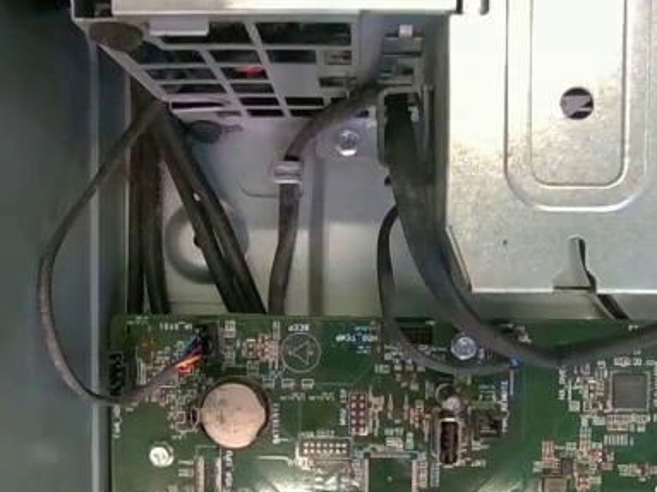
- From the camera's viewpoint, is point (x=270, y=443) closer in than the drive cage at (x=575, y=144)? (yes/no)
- No.
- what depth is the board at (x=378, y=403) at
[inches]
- 8.2 inches.
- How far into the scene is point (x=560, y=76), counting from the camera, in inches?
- 5.1 inches.
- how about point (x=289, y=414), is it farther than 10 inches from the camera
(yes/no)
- No.
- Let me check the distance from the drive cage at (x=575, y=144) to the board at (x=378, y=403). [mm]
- 110 millimeters.
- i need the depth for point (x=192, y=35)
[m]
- 0.150 meters.
